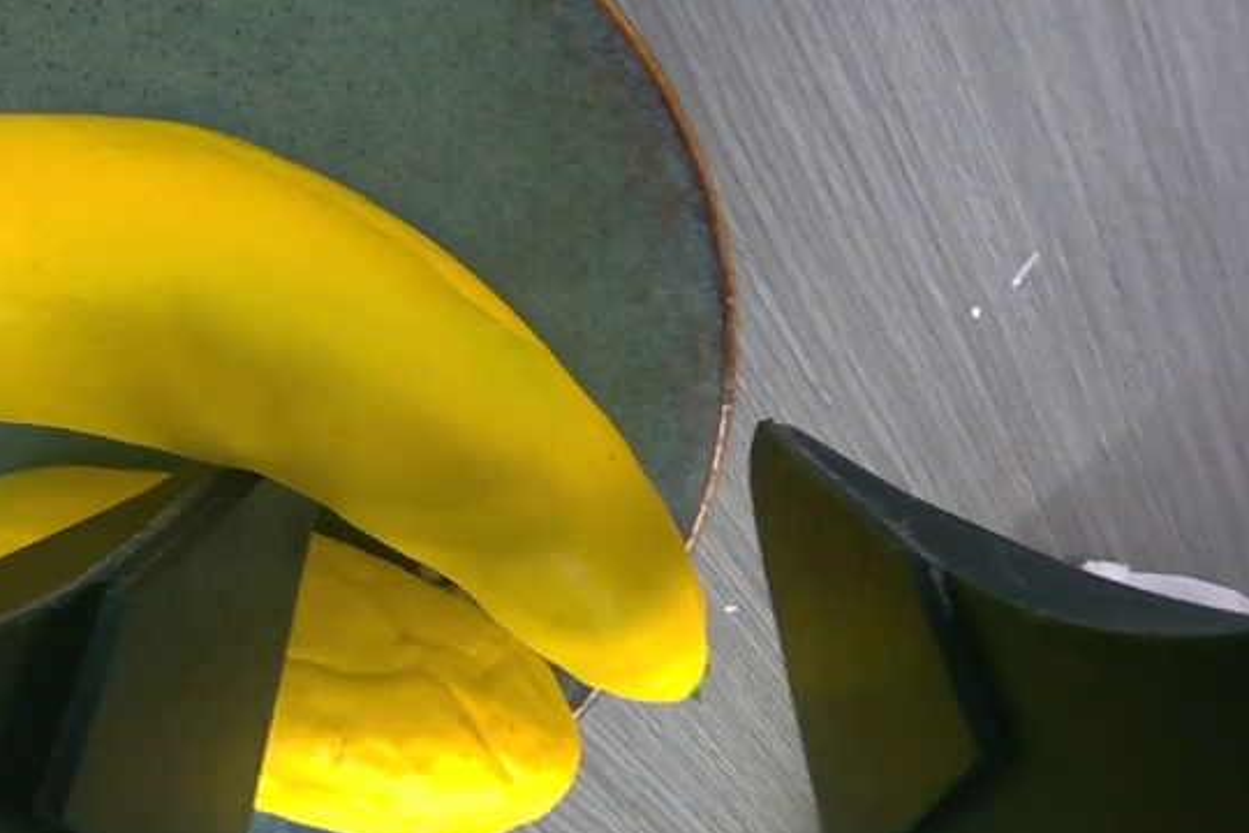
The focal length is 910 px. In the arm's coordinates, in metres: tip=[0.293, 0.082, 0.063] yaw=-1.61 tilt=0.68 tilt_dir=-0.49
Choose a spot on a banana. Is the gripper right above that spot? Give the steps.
Banana: at (276, 334)
Spot straight below the gripper: (532, 447)
Error right in the image ≈ -0.039 m
Error up in the image ≈ 0.026 m
Image right, in the arm's axes = (cos(yaw), sin(yaw)) = (cos(-1.61), sin(-1.61)) = (-0.039, -0.999)
Image up, in the arm's axes = (-sin(yaw), cos(yaw)) = (0.999, -0.039)
Move = error right × image right + error up × image up = -0.039 × (-0.039, -0.999) + 0.026 × (0.999, -0.039) = (0.027, 0.038) m
New position = tip + move = (0.293, 0.082) + (0.027, 0.038) = (0.320, 0.120) m
Distance to move = √(0.027² + 0.038²) = 0.047 m
Lined up (within 0.02 m)? 0.047 ≥ 0.02, so no
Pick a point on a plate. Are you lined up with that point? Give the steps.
Plate: at (392, 8)
Spot straight below the gripper: (532, 447)
Error right in the image ≈ -0.015 m
Error up in the image ≈ 0.069 m
Image right, in the arm's axes = (cos(yaw), sin(yaw)) = (cos(-1.61), sin(-1.61)) = (-0.039, -0.999)
Image up, in the arm's axes = (-sin(yaw), cos(yaw)) = (0.999, -0.039)
Move = error right × image right + error up × image up = -0.015 × (-0.039, -0.999) + 0.069 × (0.999, -0.039) = (0.070, 0.012) m
New position = tip + move = (0.293, 0.082) + (0.070, 0.012) = (0.363, 0.094) m
Distance to move = √(0.070² + 0.012²) = 0.071 m
Lined up (within 0.02 m)? 0.071 ≥ 0.02, so no
